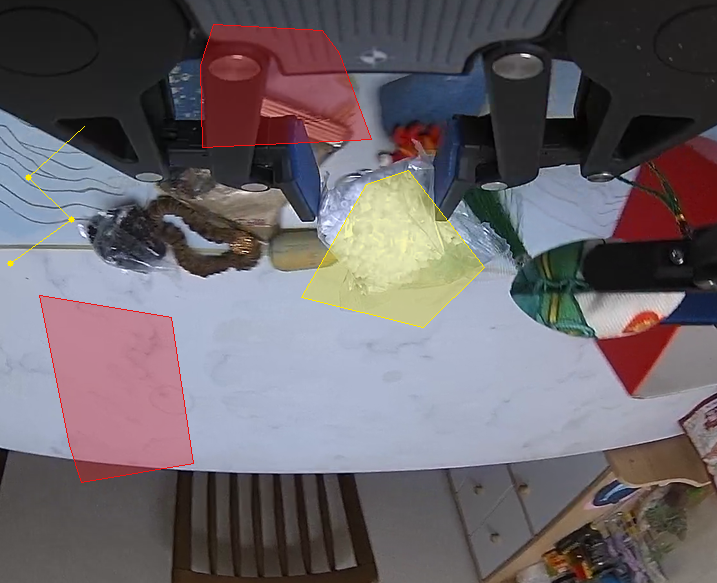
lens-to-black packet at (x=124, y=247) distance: 28.6 centimetres
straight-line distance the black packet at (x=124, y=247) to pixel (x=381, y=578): 105.9 centimetres
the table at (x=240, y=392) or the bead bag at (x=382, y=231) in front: the bead bag
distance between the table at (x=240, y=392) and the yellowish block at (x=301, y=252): 17.8 centimetres
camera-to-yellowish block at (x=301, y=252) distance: 32.6 centimetres
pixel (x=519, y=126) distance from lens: 7.4 centimetres
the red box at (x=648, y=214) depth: 33.7 centimetres
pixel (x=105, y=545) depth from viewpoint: 94.5 centimetres
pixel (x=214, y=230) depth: 29.9 centimetres
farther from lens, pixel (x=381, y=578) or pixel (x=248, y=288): pixel (x=381, y=578)
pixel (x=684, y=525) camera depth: 72.9 centimetres
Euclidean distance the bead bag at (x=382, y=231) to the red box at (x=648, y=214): 29.8 centimetres
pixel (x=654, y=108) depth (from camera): 5.9 centimetres
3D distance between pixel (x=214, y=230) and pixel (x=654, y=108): 27.6 centimetres
